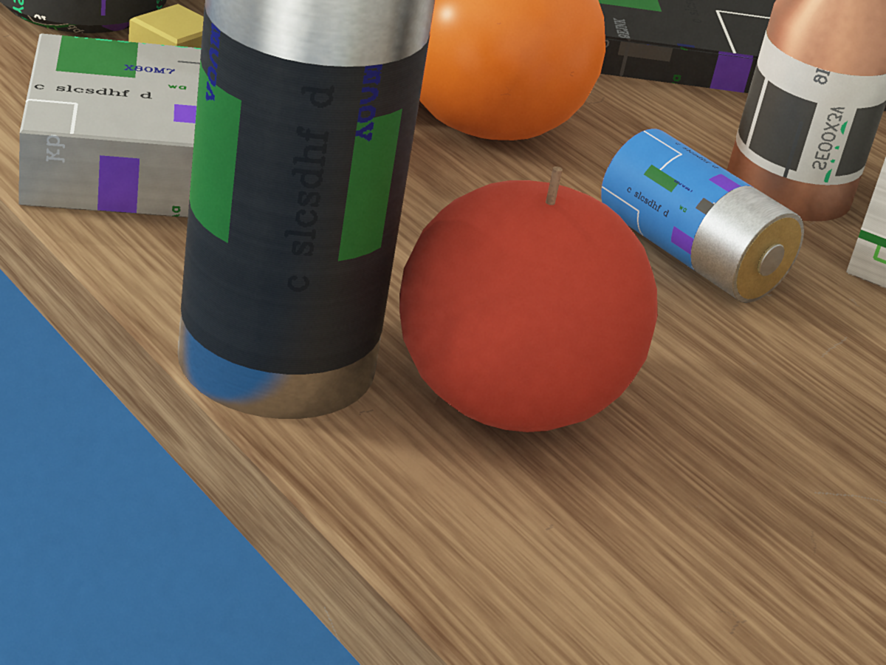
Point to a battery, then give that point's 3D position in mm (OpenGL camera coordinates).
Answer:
(703,215), at (83, 37, -523)

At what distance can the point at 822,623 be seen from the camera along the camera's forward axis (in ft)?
1.34

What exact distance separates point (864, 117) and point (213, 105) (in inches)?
10.21

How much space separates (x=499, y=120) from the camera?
1.874 ft

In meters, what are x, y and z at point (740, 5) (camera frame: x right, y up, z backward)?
(0.128, 0.140, -0.705)

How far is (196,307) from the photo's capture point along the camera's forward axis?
43.7 centimetres

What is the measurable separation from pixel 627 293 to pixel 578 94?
168 mm

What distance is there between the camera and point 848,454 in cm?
47.1

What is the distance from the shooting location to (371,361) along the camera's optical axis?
1.492ft

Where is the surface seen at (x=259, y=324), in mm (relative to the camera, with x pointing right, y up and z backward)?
(-48, 2, -427)

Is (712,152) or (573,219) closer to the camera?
(573,219)

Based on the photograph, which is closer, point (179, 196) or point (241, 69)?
point (241, 69)

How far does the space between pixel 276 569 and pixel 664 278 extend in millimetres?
175

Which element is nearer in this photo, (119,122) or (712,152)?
(119,122)

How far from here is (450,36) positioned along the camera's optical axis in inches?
22.01

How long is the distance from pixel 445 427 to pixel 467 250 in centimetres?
5.6

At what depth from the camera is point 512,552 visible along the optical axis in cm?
41.3

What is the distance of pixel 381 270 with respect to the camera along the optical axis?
1.424 feet
